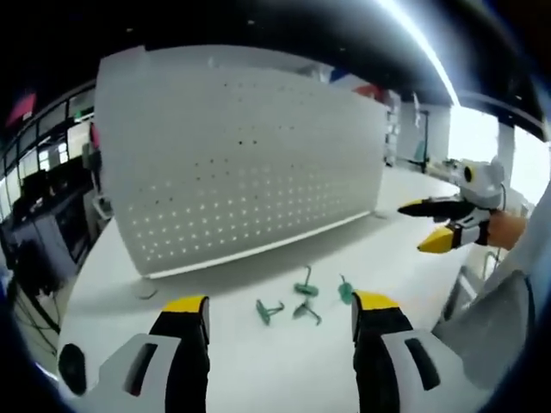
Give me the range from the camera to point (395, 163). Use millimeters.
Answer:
1815 millimeters
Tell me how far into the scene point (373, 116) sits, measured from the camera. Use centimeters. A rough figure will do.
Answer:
43 centimeters
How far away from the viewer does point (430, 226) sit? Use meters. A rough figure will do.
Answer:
0.48 meters
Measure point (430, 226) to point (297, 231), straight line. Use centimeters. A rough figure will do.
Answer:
49 centimeters
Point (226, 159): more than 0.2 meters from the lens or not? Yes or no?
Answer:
Yes
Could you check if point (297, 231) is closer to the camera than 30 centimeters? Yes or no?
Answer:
No
